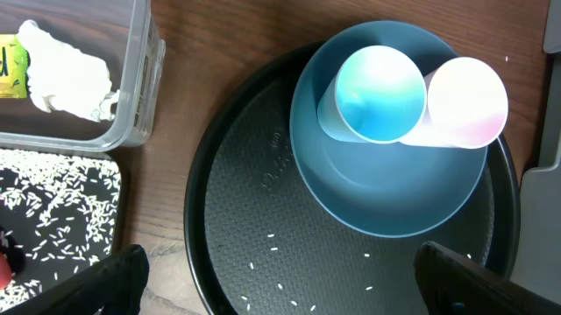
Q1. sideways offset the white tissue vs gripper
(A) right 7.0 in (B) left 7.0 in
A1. (B)

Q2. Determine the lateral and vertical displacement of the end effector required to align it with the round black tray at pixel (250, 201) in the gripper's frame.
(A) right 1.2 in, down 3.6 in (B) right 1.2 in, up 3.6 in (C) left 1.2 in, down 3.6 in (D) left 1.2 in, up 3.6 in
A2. (C)

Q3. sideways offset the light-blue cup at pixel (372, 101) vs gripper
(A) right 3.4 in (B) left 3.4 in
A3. (A)

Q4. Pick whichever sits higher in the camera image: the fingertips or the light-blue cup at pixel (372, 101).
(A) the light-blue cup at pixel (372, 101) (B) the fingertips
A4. (A)

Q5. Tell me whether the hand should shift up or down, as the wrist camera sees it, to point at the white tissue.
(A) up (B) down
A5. (A)

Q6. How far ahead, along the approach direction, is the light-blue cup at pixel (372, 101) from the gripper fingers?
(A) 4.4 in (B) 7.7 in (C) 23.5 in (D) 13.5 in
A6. (B)

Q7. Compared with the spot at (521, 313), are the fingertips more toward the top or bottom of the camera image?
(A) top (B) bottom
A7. (A)

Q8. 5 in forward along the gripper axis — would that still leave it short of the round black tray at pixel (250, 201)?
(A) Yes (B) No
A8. (A)

